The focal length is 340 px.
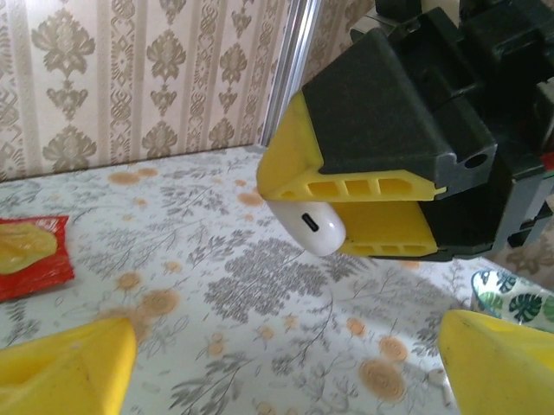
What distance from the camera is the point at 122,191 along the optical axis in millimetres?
444

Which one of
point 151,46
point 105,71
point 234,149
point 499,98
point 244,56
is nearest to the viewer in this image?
point 499,98

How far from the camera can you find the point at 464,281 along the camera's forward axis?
45.5cm

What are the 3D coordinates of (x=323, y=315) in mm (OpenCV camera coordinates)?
(43, 106, 334)

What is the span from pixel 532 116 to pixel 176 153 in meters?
0.576

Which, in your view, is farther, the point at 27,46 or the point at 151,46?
the point at 151,46

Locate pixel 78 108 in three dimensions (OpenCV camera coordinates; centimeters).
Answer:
(-26.6, -13.1, 44.1)

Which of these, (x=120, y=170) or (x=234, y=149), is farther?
(x=234, y=149)

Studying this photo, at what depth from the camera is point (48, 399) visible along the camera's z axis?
0.206 feet

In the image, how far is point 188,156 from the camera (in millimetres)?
599

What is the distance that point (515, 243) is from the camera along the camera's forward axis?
14.8 centimetres

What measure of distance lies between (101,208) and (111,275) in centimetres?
12.1

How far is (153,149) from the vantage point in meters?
0.562

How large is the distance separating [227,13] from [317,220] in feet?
1.776

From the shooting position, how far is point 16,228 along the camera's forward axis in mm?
304

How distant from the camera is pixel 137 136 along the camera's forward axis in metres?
0.526

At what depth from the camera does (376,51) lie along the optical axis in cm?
10.8

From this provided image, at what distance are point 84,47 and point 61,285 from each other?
300mm

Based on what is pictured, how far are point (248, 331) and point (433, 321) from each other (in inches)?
8.23

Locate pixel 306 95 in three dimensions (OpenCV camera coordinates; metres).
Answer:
(0.009, -0.038, 0.115)

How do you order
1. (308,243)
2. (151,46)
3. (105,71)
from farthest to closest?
(151,46) → (105,71) → (308,243)

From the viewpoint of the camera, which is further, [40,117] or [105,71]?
[105,71]

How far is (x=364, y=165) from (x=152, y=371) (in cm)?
22.7
